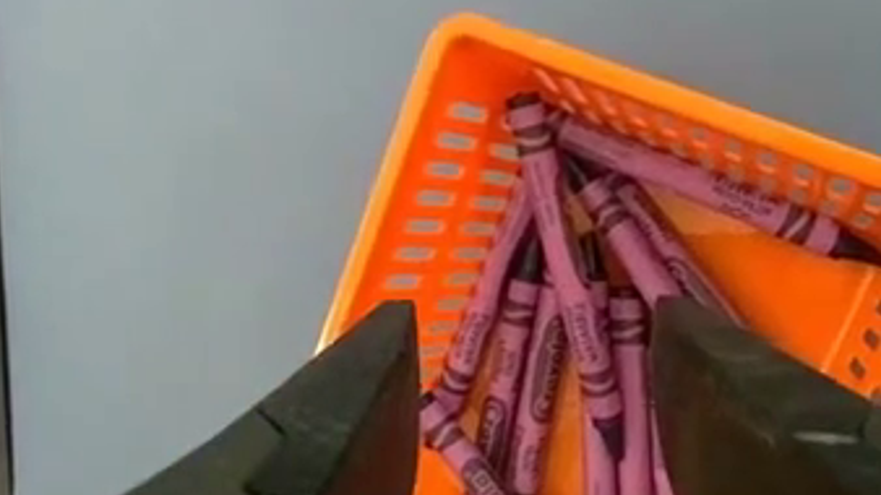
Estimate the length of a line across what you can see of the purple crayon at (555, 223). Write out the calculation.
Real size ≈ 9.1 cm
Edge pixels: (521, 94), (619, 456)
Size in the image = √((619 - 521)² + (456 - 94)²) = 375 px
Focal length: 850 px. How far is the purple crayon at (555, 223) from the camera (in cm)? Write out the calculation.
Distance = focal length · real size / size in the image = 850 · 9.1 / 375 = 20.6 cm
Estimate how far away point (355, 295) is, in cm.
18.6
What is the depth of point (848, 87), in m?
0.197
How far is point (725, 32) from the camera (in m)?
0.208
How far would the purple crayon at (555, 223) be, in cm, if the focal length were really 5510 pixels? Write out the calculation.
Distance = focal length · real size / size in the image = 5510 · 9.1 / 375 = 133.7 cm
